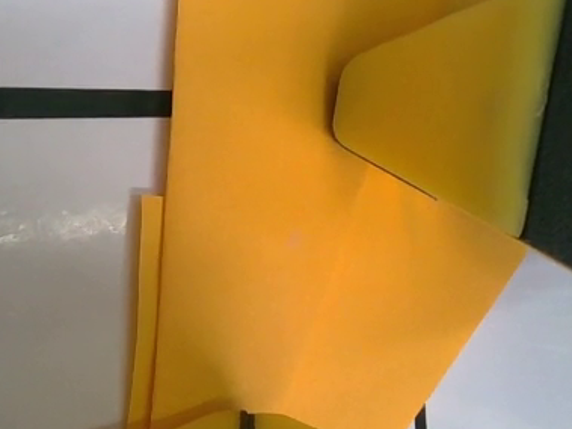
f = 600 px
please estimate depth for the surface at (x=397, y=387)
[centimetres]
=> 12.3
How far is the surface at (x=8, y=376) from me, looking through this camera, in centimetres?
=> 7.3
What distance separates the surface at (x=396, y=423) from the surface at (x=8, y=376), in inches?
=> 3.1
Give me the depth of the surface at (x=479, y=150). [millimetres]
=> 86
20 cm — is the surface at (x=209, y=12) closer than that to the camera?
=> yes
